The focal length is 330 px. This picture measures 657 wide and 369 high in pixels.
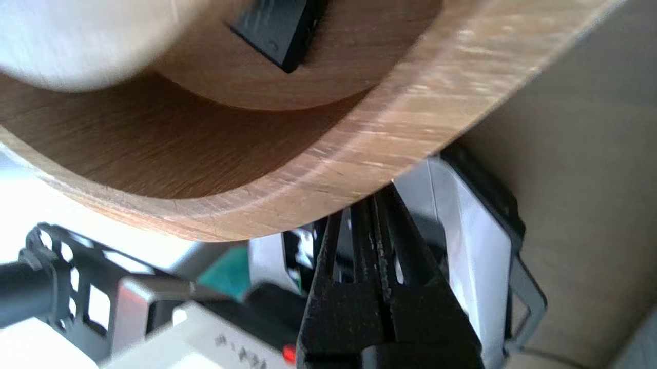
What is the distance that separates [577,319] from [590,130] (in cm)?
40.3

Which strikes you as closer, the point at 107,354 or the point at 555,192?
the point at 107,354

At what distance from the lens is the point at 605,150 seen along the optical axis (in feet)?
1.752

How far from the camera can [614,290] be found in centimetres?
61.5

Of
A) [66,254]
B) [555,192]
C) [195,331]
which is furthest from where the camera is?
[555,192]

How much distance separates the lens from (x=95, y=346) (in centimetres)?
44.2

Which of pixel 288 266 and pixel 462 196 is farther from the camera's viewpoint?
pixel 288 266

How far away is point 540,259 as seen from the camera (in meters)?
0.666

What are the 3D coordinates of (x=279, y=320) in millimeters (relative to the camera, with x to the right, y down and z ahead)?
(-60, 162, 394)

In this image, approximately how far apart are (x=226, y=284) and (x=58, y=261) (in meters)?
0.613

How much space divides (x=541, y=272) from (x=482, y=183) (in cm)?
35.8

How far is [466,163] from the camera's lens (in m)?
0.465

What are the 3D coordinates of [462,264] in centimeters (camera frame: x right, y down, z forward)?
(19.3, 11.4, 47.5)

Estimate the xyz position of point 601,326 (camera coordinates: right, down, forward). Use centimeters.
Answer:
(54.8, 28.5, 65.4)

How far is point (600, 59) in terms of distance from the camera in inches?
19.25

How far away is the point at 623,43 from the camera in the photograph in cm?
46.9

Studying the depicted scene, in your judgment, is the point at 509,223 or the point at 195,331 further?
the point at 509,223

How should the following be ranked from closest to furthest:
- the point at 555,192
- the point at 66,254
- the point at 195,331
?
the point at 195,331 < the point at 66,254 < the point at 555,192

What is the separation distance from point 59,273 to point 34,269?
36 millimetres

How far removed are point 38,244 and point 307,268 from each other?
0.463 metres

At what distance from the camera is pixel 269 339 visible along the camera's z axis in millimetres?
358

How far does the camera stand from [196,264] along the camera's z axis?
3.748ft

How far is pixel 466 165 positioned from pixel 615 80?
0.276 m
